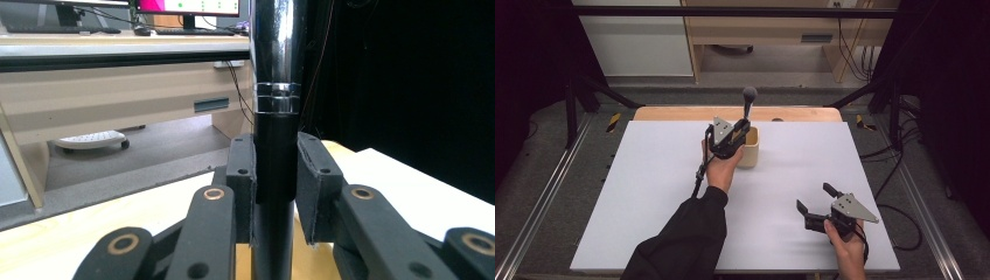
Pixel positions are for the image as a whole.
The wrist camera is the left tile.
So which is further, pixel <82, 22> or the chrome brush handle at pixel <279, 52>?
It would be pixel <82, 22>.
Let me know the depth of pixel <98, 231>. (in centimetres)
Somewhere near 30.0 centimetres.
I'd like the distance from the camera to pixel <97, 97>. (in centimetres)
Around 115.5 centimetres.
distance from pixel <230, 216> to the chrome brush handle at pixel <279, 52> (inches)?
~2.3 inches
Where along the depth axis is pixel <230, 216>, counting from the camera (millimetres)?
62 millimetres or so.
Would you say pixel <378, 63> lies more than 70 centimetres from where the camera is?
Yep.
